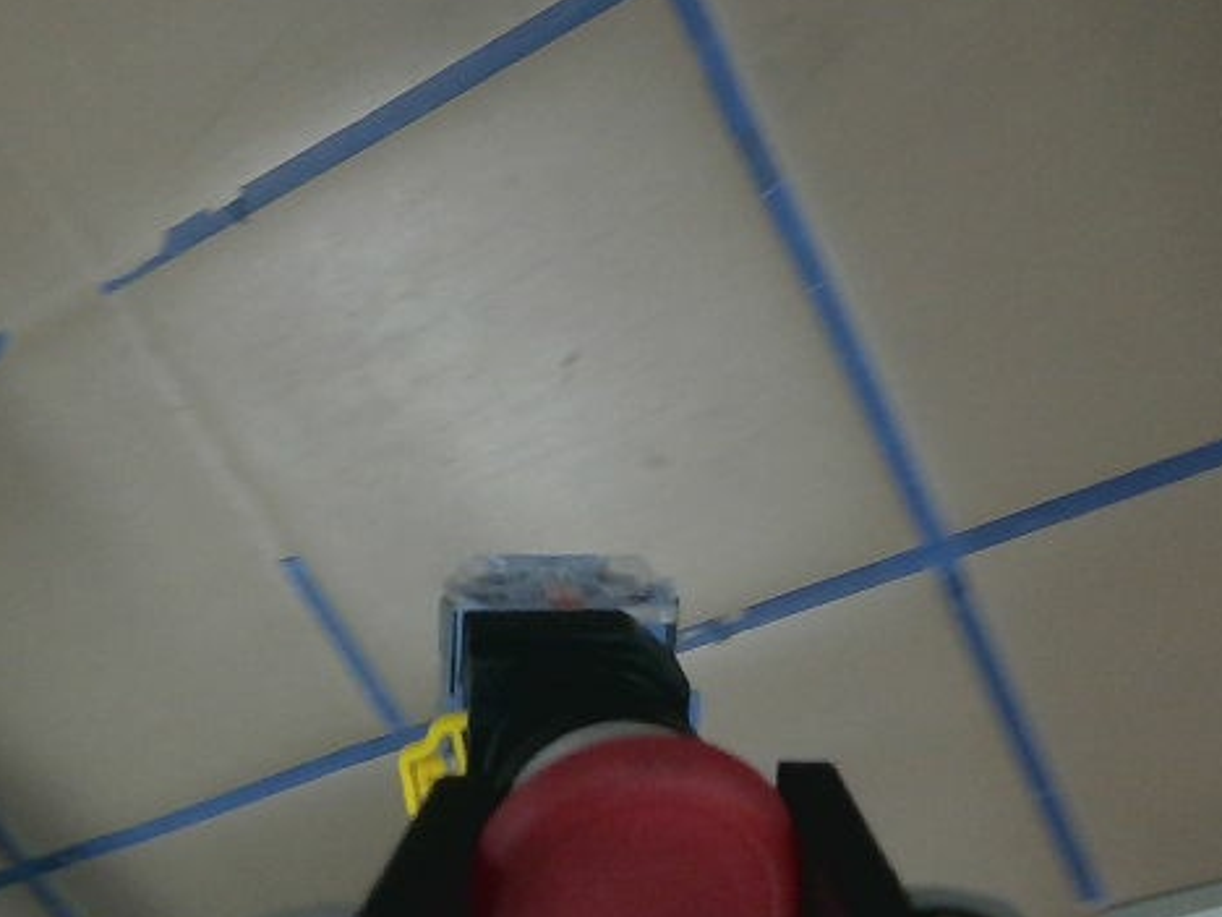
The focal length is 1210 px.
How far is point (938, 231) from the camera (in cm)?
41.5
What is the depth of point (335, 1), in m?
0.421
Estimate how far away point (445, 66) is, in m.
0.423
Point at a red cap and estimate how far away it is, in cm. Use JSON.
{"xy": [638, 868], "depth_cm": 13.5}
